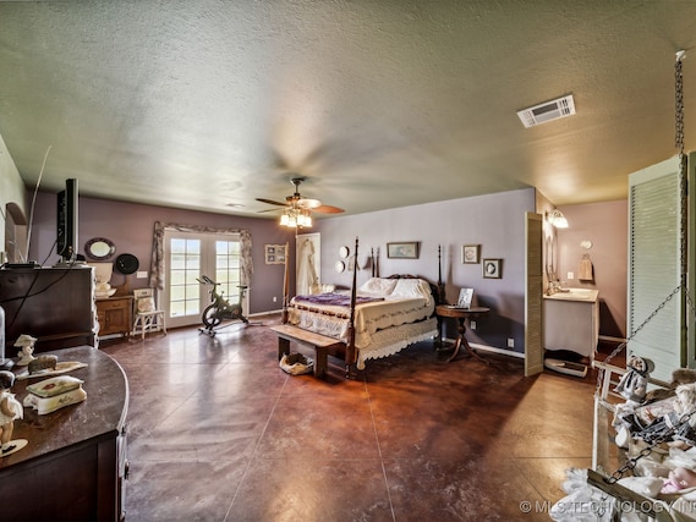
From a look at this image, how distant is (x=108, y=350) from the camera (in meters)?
4.47

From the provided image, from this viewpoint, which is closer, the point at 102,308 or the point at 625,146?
the point at 625,146

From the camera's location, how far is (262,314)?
720 centimetres

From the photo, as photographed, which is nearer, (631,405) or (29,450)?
(29,450)

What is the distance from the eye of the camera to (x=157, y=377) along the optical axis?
11.3ft

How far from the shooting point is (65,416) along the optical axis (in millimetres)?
1053

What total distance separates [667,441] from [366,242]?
526 centimetres

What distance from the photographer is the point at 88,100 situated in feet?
6.35

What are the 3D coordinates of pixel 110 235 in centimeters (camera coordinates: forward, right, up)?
(520, -423, 46)

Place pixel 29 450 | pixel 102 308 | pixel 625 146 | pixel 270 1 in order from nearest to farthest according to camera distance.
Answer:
1. pixel 29 450
2. pixel 270 1
3. pixel 625 146
4. pixel 102 308

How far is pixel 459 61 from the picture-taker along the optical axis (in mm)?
1503

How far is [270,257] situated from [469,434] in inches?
238

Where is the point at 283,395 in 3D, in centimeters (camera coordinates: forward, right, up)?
(300, -67, -139)

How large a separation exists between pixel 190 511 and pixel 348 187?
11.9 feet

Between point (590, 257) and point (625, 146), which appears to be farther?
point (590, 257)

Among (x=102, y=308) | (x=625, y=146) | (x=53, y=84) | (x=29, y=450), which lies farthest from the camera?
(x=102, y=308)

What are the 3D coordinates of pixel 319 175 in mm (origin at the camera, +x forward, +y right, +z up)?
(3548, -342, 1056)

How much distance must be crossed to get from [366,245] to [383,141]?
3.80 metres

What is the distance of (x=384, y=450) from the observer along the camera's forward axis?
2.14 metres

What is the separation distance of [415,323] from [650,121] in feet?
10.7

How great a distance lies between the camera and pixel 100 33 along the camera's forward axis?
4.46 ft

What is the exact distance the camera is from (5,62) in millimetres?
1567

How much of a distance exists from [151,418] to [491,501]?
8.88ft
